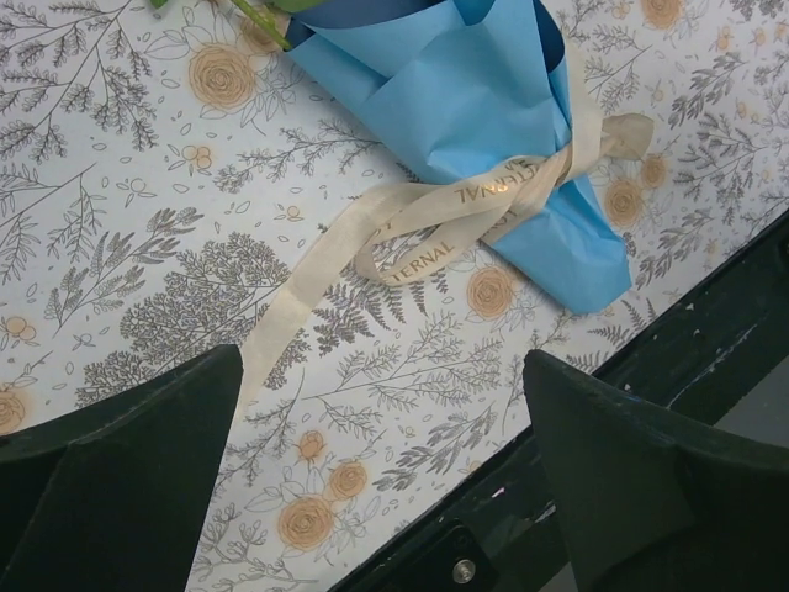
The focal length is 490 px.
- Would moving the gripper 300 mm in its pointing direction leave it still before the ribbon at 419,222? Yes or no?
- no
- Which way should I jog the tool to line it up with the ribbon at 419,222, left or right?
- Right!
